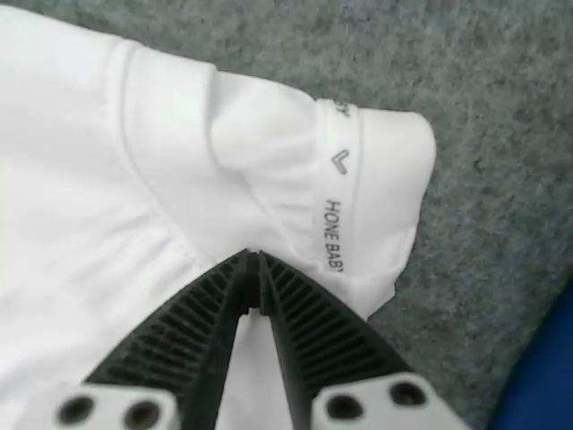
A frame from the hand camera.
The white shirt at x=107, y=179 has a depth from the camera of 11.6 cm.
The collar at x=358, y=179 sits 11.4 cm from the camera.
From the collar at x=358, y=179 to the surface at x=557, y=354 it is 7.8 cm.
